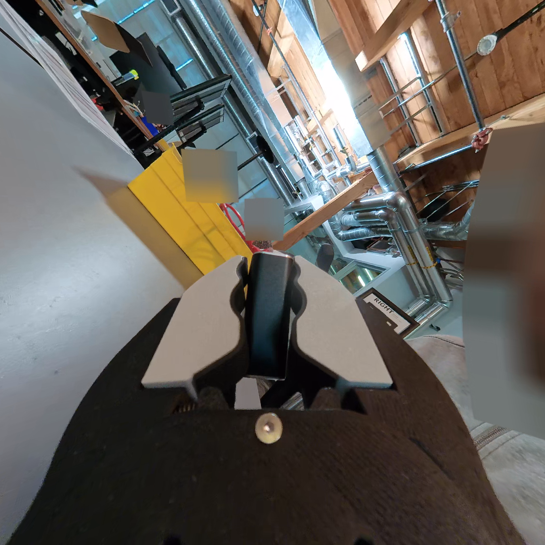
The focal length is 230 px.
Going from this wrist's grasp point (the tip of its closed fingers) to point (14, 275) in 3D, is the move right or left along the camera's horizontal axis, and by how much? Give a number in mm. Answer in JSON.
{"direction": "left", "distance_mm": 119}

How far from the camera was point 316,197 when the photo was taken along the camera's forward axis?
452.9 cm

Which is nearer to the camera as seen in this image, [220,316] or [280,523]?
[280,523]

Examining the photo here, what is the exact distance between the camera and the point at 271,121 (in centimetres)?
488.2

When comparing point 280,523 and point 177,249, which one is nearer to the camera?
point 280,523

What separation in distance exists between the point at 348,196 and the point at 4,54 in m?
3.286

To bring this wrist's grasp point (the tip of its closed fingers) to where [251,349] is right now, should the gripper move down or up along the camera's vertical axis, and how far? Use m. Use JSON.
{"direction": "down", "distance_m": 0.045}

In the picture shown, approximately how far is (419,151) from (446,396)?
11.373 feet

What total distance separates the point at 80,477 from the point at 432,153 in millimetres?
3296

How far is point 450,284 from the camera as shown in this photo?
3.231 m

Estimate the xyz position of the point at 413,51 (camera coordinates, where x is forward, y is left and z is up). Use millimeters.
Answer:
(2315, -1427, 2235)

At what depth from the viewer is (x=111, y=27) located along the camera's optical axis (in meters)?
1.815

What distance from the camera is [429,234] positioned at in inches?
109.01

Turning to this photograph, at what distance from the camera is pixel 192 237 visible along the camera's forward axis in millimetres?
416

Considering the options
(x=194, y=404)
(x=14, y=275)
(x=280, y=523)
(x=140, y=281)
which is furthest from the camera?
(x=140, y=281)

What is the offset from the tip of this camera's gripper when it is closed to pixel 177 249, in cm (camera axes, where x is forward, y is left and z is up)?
(25.9, 16.7, 3.2)

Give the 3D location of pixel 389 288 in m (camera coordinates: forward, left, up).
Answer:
(3.339, -1.706, -0.238)

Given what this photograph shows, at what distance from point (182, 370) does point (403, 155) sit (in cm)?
385.9

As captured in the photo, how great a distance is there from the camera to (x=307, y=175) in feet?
15.820

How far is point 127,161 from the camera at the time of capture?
20.14 inches

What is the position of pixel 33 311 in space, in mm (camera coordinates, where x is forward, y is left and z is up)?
(104, 109, -18)

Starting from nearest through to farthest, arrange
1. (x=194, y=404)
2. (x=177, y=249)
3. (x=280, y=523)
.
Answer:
(x=280, y=523)
(x=194, y=404)
(x=177, y=249)

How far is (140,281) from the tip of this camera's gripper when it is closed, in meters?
0.138

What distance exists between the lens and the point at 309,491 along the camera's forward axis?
4.1cm

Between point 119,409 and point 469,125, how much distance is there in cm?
351.3

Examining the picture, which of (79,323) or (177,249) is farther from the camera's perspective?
(177,249)

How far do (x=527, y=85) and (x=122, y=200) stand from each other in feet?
10.172
